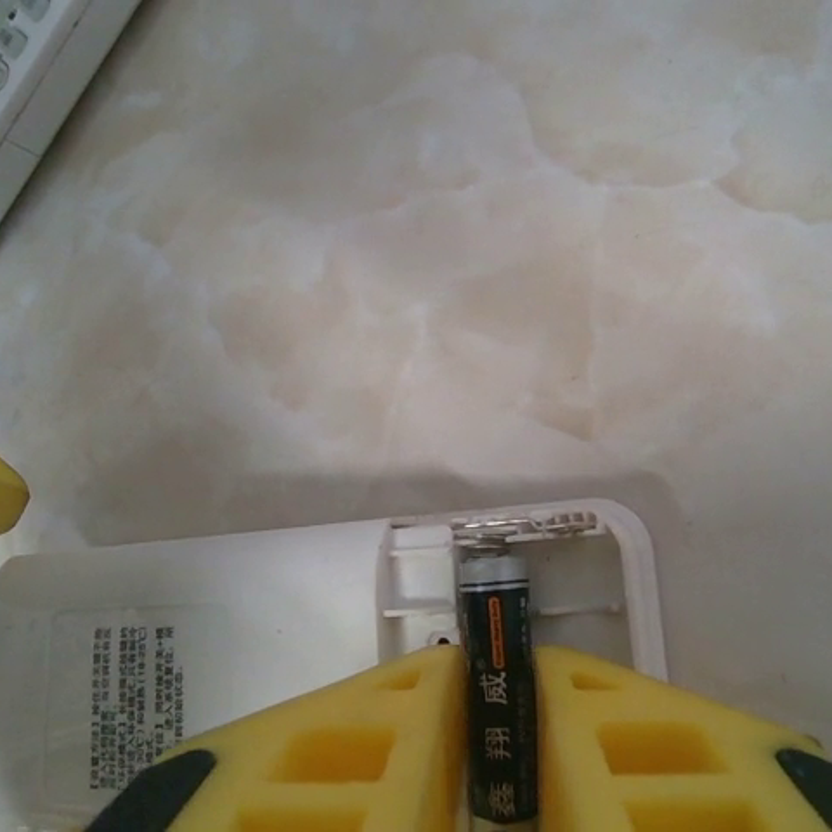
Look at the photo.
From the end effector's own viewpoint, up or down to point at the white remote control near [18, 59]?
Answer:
Head up to aim at the white remote control near [18, 59].
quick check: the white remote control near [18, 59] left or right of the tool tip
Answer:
It's left for the white remote control near [18, 59].
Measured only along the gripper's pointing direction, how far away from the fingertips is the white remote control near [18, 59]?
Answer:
Looks like 116 millimeters.
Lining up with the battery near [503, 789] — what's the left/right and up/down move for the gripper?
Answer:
Correction is 1 millimeter to the right and 8 millimeters down.
